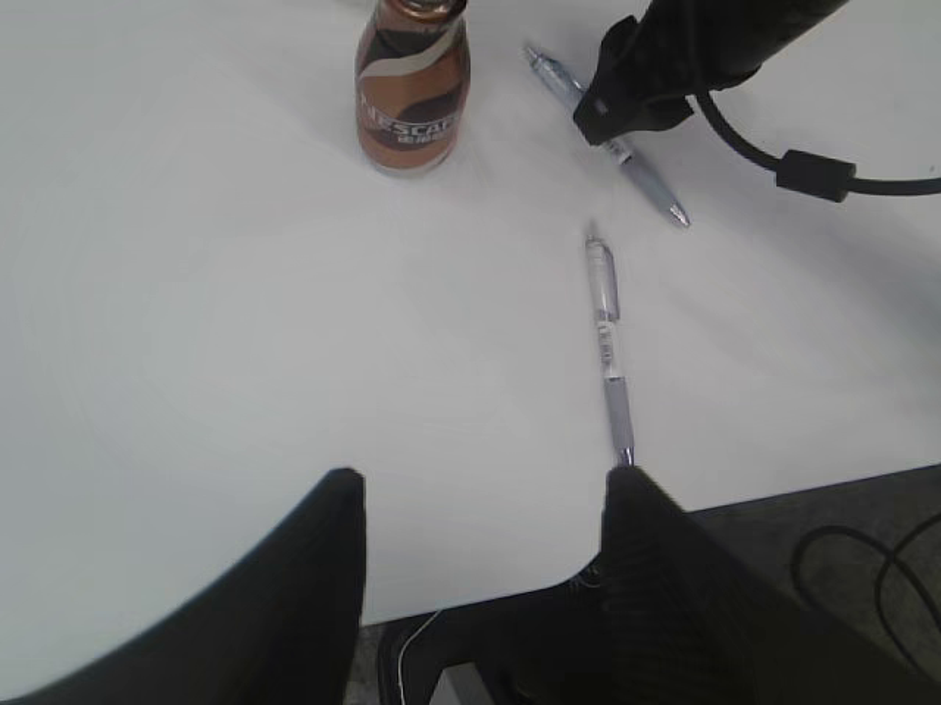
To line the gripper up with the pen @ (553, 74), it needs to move 4.5 centimeters to the right.
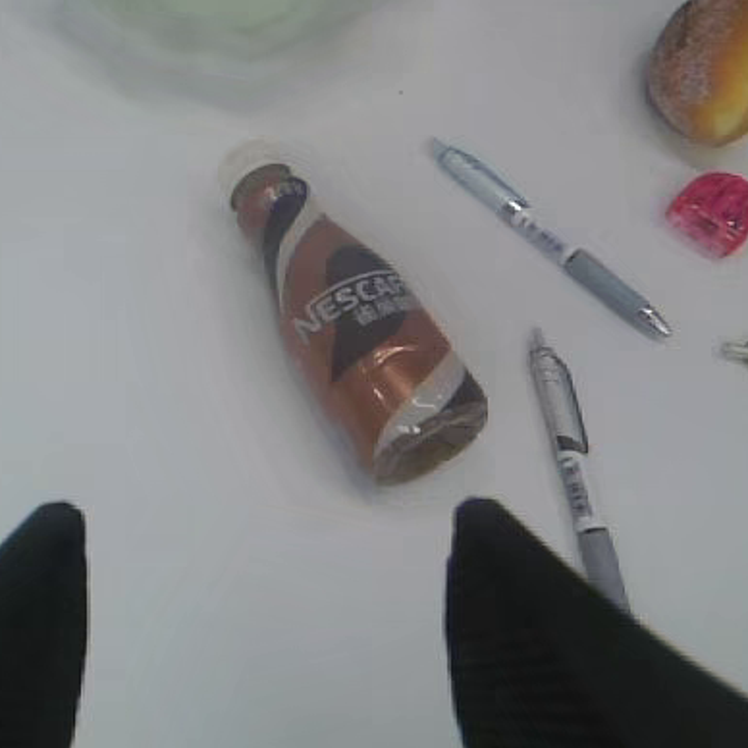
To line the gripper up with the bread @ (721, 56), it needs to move 22.4 centimeters to the right.
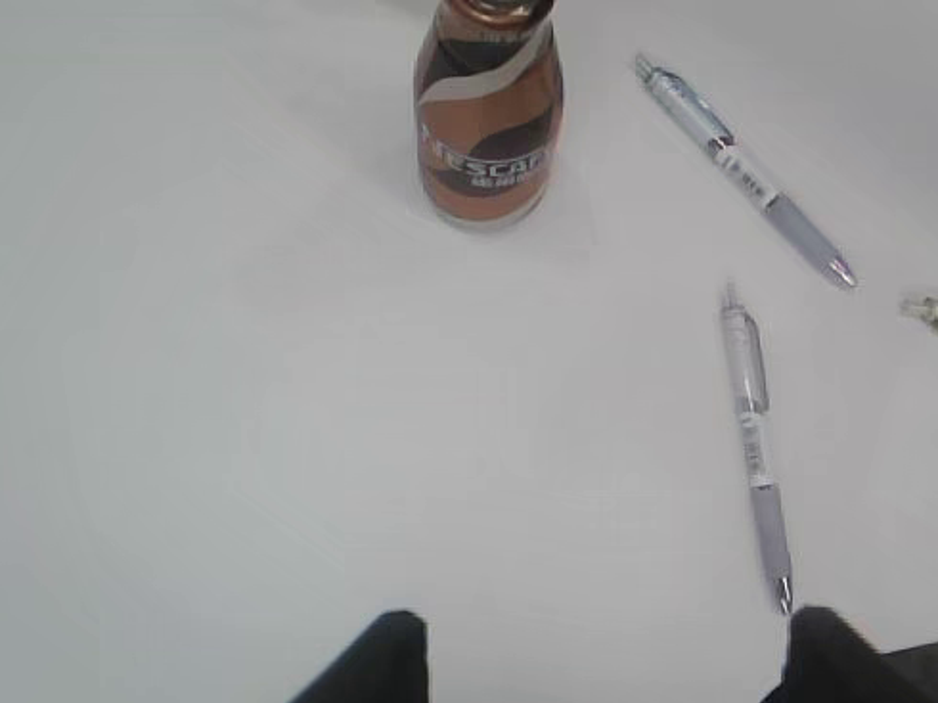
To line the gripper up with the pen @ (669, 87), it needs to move 3.2 centimeters to the right.
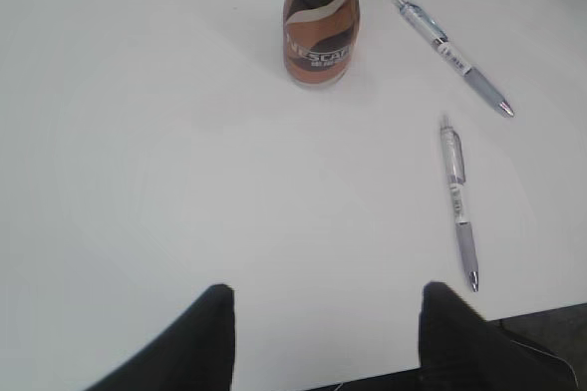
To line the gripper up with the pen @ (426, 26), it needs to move 9.1 centimeters to the right.
